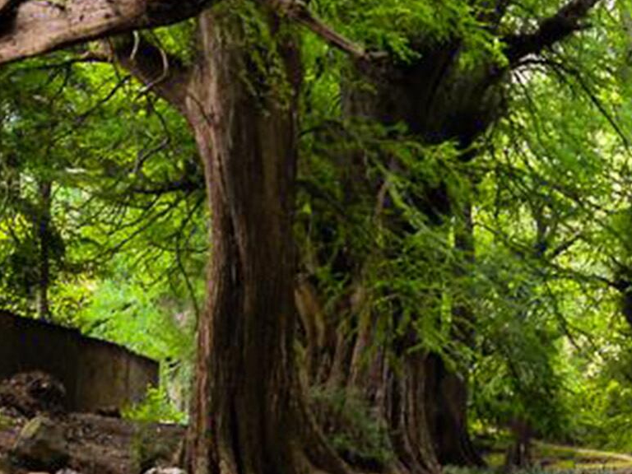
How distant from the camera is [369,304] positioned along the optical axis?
15607 millimetres

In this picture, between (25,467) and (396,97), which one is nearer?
(25,467)

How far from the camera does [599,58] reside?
60.9ft

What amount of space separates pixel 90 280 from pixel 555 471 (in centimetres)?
959

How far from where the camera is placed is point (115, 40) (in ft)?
38.4

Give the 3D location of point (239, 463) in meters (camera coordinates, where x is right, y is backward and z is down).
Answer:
(-0.70, -12.13, 2.12)

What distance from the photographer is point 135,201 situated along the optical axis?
16.5m

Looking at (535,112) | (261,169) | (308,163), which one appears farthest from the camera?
(535,112)

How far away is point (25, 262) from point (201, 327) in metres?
6.19

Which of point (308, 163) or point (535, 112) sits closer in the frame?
point (308, 163)

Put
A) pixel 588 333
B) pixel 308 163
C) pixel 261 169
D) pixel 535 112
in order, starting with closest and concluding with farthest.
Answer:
pixel 261 169 < pixel 308 163 < pixel 535 112 < pixel 588 333

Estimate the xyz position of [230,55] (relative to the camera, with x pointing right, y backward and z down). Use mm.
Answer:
(-789, -11985, -1691)

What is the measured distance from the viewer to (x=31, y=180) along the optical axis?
55.2 ft

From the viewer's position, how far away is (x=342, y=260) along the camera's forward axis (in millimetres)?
16510

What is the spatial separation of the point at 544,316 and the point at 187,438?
5663 millimetres

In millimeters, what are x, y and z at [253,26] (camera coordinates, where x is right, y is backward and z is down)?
(-494, -10144, -1660)

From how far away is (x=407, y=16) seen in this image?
1317 centimetres

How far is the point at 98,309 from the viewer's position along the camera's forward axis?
97.2 ft

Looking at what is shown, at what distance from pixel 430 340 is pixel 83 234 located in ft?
20.9

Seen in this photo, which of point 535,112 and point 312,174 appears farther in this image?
point 535,112

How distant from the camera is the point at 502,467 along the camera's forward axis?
22.6 m

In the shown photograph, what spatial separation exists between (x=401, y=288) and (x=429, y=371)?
3488 millimetres

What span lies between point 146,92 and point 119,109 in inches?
80.3
